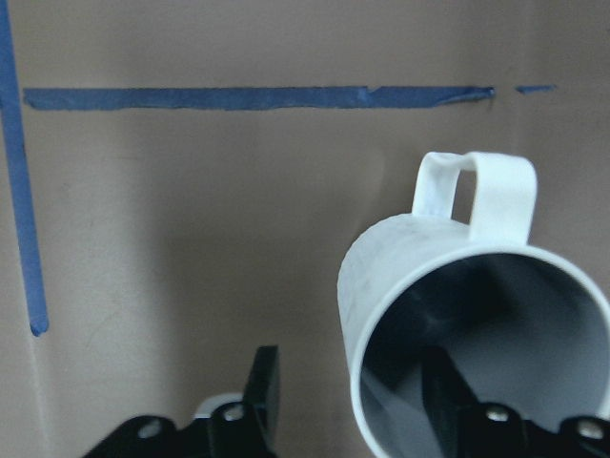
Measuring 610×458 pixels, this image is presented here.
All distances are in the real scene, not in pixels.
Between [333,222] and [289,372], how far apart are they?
0.089 m

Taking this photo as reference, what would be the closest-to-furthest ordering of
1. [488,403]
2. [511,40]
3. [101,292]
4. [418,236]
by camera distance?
1. [488,403]
2. [418,236]
3. [511,40]
4. [101,292]

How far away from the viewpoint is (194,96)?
0.721 feet

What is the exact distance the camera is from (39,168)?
226mm

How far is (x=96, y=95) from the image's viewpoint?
0.721 feet

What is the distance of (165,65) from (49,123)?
0.218ft

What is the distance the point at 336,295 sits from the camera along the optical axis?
23.9cm

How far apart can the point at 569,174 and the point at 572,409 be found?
12.6cm

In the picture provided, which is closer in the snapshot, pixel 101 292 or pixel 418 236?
pixel 418 236

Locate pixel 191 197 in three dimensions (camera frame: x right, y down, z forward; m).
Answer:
(-0.061, -0.016, 0.229)

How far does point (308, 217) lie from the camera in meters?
0.231

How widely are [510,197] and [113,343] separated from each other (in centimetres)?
21.4

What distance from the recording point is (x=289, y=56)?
21.7 cm

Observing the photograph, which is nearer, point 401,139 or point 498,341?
point 498,341

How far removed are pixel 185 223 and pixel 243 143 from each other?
0.052 m

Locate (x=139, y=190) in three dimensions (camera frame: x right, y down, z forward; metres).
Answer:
(-0.088, -0.020, 0.229)

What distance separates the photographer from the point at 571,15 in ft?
0.704

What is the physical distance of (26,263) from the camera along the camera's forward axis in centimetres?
23.5

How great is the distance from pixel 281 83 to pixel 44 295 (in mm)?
170

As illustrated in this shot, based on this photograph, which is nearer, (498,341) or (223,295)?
(498,341)

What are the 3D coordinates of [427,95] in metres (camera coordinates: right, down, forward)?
(0.059, -0.066, 0.221)

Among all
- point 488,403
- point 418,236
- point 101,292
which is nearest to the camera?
point 488,403

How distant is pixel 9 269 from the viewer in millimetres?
236
